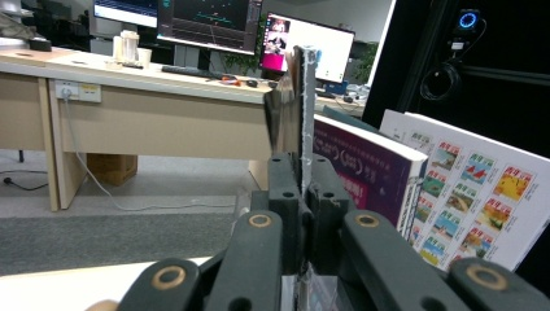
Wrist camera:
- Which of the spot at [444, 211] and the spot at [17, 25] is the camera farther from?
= spot at [17, 25]
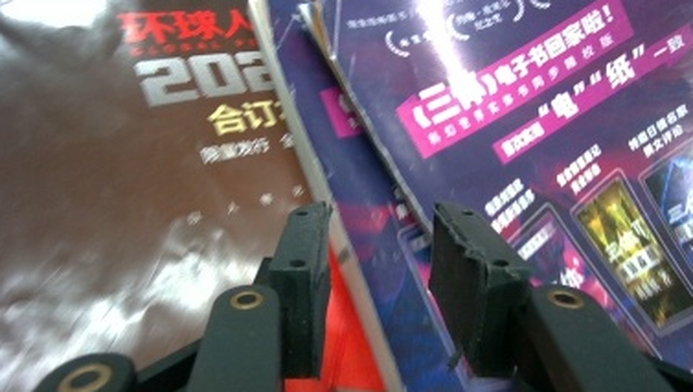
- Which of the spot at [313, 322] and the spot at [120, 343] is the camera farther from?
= spot at [120, 343]
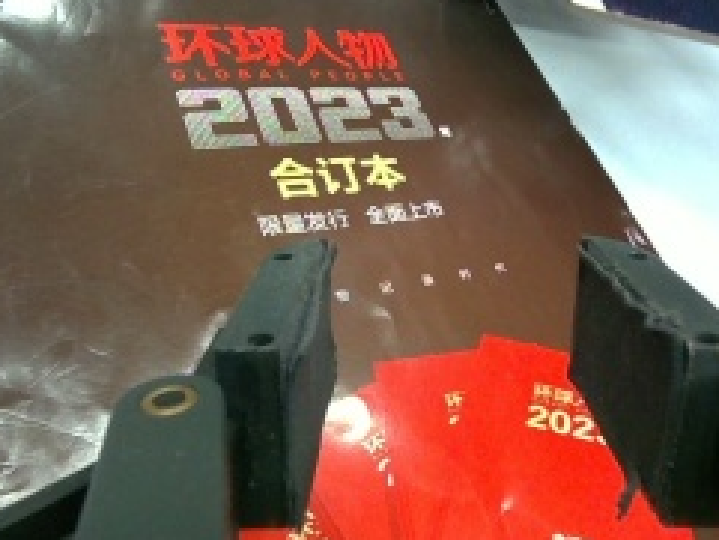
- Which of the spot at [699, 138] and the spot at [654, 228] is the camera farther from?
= spot at [699, 138]
